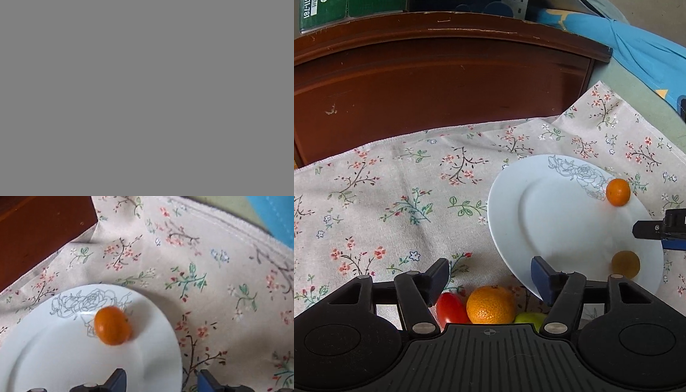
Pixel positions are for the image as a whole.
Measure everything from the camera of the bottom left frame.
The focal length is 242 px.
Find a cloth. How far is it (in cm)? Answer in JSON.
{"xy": [261, 295], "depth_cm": 14.7}
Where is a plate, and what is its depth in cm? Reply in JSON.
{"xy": [34, 366], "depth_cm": 20.9}
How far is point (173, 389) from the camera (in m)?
0.158
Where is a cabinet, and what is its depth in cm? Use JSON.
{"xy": [1, 223], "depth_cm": 23.2}
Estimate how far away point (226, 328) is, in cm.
18.7
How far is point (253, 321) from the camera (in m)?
0.169
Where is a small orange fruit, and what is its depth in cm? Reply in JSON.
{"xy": [112, 326], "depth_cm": 18.3}
